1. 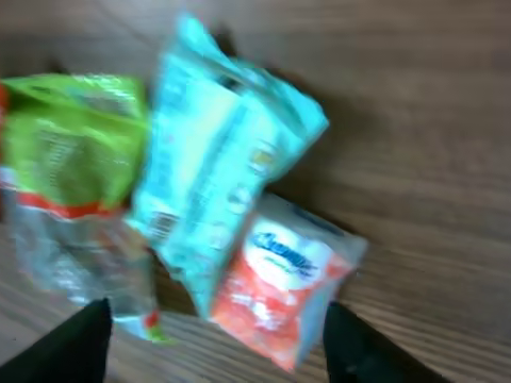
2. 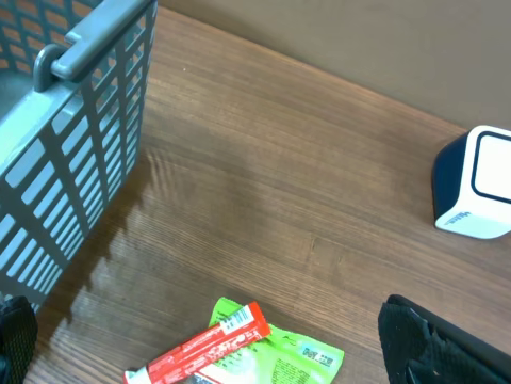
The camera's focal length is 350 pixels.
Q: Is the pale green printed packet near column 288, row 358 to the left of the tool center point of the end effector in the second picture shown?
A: Nope.
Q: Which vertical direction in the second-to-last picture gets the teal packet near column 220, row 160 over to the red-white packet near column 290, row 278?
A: Down.
